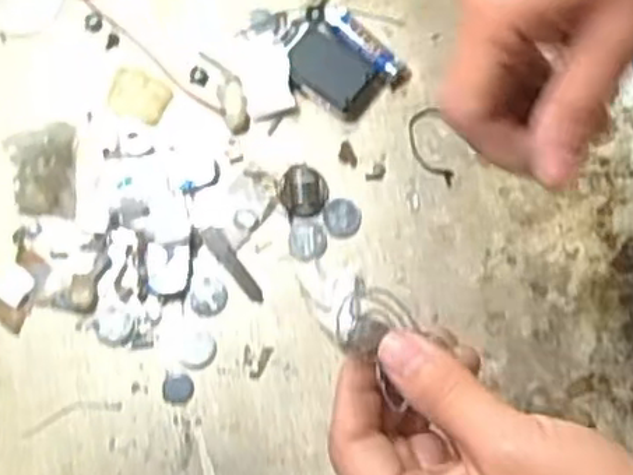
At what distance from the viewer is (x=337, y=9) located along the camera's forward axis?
1.511 ft

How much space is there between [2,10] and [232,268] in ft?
0.61

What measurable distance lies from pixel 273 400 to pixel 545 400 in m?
0.13

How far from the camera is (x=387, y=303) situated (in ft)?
0.90

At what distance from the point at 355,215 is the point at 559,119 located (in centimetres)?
18.2

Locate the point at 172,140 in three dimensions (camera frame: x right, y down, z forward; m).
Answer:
(-0.074, -0.050, 0.443)

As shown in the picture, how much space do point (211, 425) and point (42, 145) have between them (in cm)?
16.2

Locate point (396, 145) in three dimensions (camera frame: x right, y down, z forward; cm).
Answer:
(4.1, -4.7, 44.9)

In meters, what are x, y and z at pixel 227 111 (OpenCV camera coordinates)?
(-0.045, -0.064, 0.438)

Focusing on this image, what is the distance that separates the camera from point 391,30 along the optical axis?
18.18 inches

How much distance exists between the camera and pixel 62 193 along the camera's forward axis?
1.434 ft

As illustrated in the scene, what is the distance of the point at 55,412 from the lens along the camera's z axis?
0.42 metres

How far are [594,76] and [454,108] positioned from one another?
0.04 metres

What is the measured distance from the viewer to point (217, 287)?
1.415 feet

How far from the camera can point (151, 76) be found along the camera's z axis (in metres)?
0.45

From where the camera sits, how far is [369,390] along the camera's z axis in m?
0.27

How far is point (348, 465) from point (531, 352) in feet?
0.64

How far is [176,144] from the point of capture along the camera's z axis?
0.44 metres
